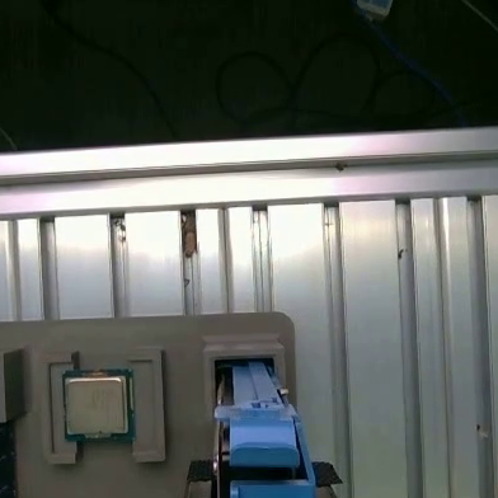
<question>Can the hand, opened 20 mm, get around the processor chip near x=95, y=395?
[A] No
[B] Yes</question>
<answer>A</answer>
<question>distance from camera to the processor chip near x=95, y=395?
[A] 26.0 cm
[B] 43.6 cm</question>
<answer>A</answer>
